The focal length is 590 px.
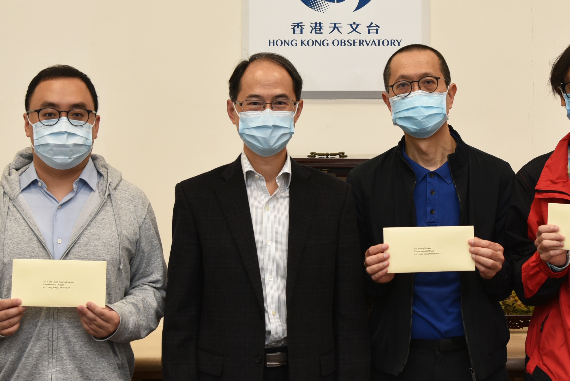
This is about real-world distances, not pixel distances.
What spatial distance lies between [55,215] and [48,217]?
2 cm

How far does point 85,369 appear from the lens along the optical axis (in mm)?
1935

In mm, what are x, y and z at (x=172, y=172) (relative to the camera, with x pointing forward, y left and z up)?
(3496, 649, 104)

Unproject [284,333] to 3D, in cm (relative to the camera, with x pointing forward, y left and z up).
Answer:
(188, 0, -45)

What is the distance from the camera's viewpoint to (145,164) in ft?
11.5

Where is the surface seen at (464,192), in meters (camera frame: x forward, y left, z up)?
(1.96, -0.61, -0.01)

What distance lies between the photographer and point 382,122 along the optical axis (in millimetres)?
3371

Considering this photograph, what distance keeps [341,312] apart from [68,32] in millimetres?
2515

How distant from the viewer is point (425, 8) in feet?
10.8

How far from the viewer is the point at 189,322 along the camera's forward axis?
6.10ft

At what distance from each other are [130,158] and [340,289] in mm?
2002

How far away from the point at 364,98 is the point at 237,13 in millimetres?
881

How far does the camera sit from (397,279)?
197 centimetres

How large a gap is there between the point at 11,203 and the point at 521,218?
168cm

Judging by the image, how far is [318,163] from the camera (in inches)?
109

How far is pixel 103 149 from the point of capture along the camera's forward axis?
351cm

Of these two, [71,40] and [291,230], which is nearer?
[291,230]

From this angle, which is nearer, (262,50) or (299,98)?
(299,98)

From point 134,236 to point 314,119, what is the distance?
5.31 feet

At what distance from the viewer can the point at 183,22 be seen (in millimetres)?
3434

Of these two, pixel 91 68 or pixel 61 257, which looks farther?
pixel 91 68
